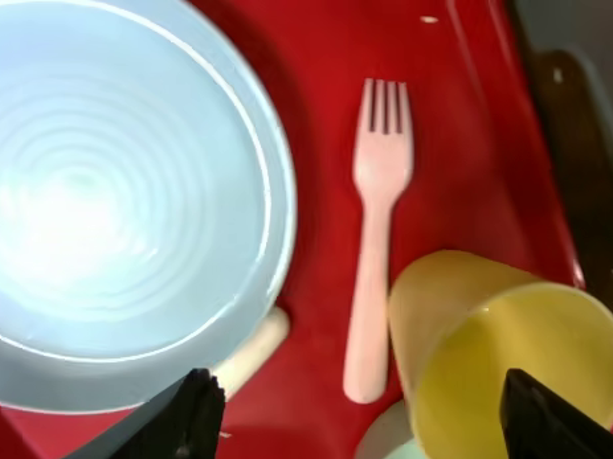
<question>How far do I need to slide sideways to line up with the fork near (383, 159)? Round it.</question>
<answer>0.01 m to the right</answer>
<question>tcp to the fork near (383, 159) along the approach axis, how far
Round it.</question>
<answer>roughly 0.11 m</answer>
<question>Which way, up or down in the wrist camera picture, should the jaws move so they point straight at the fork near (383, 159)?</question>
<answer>up</answer>
